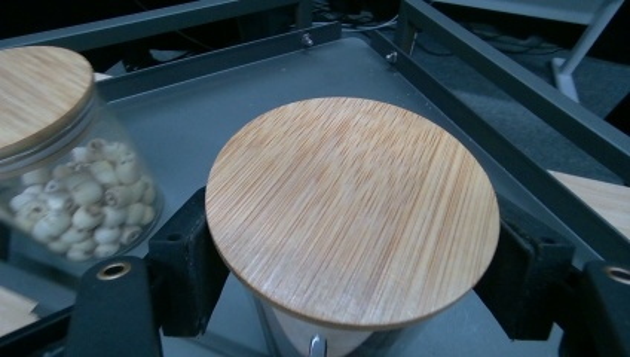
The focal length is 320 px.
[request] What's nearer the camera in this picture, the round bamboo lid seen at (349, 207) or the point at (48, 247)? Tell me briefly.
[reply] The round bamboo lid seen at (349, 207) is closer.
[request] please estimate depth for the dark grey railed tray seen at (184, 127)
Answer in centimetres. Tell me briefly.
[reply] Estimated at 23.7 cm.
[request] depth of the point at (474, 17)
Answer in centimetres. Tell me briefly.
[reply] Depth: 175.2 cm.
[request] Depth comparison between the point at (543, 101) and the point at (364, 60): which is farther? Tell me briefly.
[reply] Farther: the point at (364, 60)
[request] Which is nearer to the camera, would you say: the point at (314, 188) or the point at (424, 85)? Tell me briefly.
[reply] Closer: the point at (314, 188)
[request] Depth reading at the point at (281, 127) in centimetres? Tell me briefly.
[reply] Approximately 7.4 cm.
